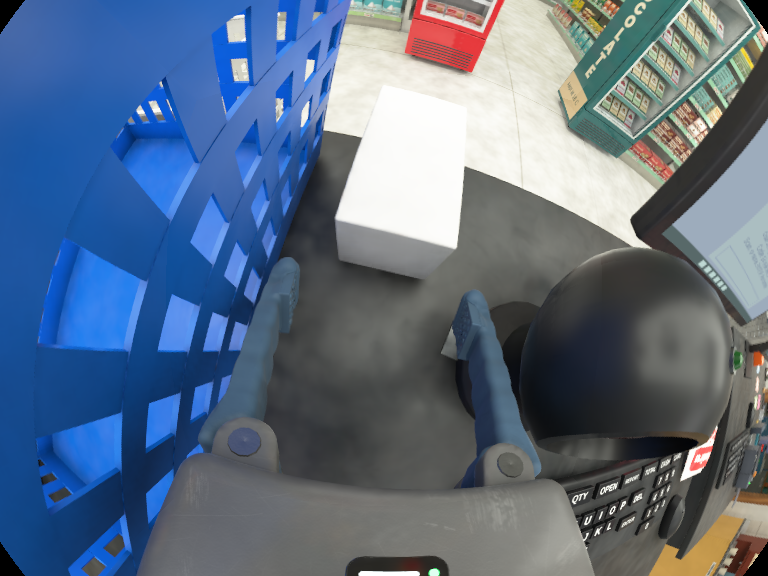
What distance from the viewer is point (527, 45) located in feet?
6.005

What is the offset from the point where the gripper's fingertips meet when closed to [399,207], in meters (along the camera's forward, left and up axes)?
(-0.025, -0.011, 0.051)

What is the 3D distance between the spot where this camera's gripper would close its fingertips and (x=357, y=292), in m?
0.037

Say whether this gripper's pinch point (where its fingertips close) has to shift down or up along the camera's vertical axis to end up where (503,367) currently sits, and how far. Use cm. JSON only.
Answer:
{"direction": "down", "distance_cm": 3.0}

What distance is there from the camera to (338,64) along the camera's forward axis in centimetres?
133.3

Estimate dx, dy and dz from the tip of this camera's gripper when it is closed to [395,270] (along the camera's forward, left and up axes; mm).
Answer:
(32, -11, 19)

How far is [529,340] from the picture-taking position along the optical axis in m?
0.117

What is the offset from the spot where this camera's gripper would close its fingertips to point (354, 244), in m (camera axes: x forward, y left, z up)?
(-0.002, 0.016, 0.033)

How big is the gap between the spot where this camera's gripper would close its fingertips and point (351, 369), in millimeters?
61

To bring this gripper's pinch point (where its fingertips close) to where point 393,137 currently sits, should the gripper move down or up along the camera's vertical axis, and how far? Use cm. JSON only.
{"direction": "up", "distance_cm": 10.4}

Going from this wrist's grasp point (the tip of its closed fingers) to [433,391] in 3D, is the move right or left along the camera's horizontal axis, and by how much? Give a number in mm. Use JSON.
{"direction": "right", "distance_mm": 40}

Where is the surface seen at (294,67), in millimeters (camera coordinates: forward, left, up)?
(89, 39, 95)

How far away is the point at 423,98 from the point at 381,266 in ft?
0.449

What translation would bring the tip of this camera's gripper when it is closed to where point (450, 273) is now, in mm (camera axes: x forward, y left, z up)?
(45, -57, 17)

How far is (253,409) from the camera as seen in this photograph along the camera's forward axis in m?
0.074

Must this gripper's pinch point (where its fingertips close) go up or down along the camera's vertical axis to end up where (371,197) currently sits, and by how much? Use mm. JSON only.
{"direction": "up", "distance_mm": 57}

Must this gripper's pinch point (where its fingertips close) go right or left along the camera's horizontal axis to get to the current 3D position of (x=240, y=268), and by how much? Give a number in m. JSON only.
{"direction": "left", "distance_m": 0.070}

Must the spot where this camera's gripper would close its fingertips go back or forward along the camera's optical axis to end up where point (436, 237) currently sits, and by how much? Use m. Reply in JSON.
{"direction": "back", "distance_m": 0.027}

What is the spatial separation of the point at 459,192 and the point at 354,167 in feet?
0.215
